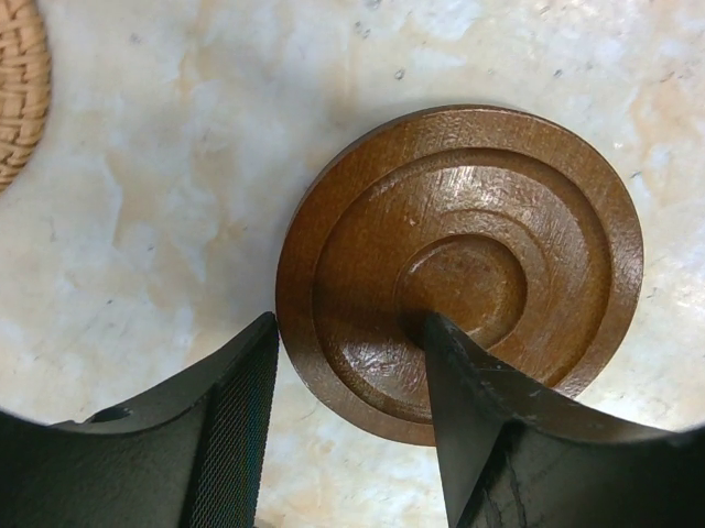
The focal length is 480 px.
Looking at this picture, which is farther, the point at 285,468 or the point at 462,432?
the point at 285,468

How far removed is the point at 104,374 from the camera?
6.17 inches

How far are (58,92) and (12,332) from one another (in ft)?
0.256

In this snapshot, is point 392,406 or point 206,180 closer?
point 206,180

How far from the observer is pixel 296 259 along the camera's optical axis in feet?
0.446

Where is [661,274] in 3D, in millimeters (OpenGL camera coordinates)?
(100, -3, -153)

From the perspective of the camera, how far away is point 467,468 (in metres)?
0.093

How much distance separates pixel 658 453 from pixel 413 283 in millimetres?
100

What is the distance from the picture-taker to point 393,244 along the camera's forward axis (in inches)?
5.32

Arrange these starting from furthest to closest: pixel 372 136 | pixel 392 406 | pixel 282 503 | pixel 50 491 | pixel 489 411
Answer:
pixel 282 503, pixel 392 406, pixel 372 136, pixel 489 411, pixel 50 491

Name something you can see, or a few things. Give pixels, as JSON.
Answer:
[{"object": "dark brown ring-grooved coaster", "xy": [459, 264]}]

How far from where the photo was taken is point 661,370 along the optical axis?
16.6 cm

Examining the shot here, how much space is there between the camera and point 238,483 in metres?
0.096

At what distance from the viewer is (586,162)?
0.422ft

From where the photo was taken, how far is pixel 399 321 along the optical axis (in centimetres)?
14.5

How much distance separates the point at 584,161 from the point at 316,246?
77mm

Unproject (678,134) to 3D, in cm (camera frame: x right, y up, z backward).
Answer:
(9.4, 3.7, -13.6)

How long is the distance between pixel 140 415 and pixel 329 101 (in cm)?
9.2
